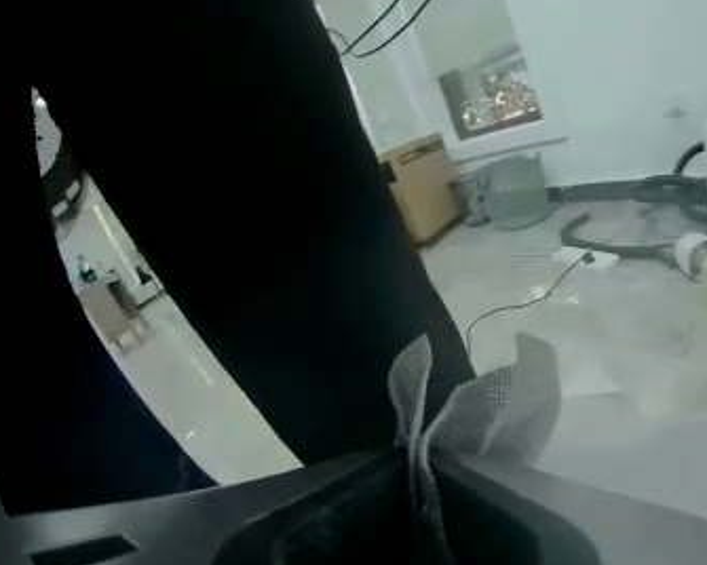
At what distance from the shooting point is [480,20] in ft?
4.517

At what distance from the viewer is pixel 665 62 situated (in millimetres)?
738

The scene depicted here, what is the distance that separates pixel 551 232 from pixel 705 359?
0.886 meters

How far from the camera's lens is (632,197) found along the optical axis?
3.491ft

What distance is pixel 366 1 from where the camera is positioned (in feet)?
5.965

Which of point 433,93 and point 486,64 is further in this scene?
point 433,93

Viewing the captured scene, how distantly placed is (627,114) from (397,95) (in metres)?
1.577

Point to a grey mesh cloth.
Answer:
[467, 405]

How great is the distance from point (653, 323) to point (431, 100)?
6.346ft

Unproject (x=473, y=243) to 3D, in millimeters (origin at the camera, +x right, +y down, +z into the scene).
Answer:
(571, -191, 1454)

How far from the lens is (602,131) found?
3.670ft

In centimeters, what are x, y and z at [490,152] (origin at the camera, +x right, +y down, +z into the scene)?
(79.5, -78.9, 171.9)

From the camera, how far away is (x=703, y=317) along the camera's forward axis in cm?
46.3

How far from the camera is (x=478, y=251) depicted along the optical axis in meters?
1.351

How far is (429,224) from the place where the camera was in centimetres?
167.9

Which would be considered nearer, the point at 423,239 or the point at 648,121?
the point at 648,121

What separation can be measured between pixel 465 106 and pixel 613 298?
1.581 metres

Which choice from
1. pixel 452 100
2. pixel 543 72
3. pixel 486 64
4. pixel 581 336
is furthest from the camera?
pixel 452 100
